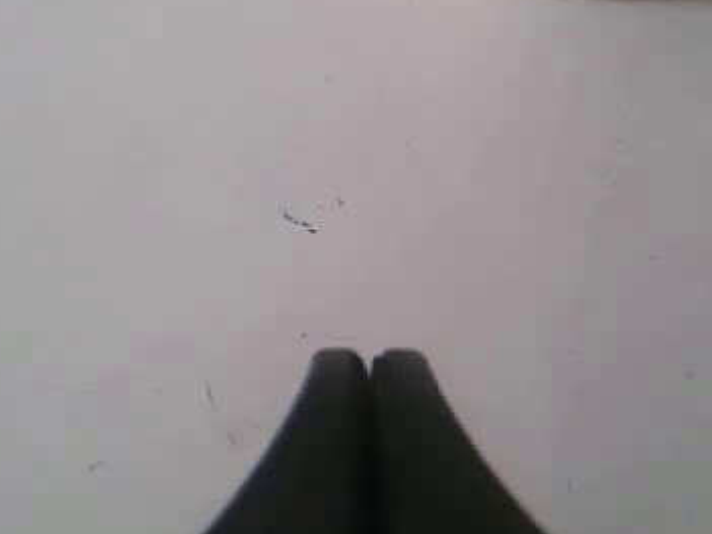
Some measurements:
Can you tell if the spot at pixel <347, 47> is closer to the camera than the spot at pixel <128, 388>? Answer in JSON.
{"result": false}
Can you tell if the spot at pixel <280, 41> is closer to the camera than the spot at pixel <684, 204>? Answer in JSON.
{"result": false}
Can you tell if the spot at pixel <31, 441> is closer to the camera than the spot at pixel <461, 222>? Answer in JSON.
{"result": true}
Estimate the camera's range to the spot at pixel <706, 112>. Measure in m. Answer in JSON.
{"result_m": 0.350}
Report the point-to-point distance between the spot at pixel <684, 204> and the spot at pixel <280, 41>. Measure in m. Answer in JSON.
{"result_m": 0.162}
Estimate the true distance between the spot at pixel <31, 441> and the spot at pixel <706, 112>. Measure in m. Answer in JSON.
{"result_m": 0.245}
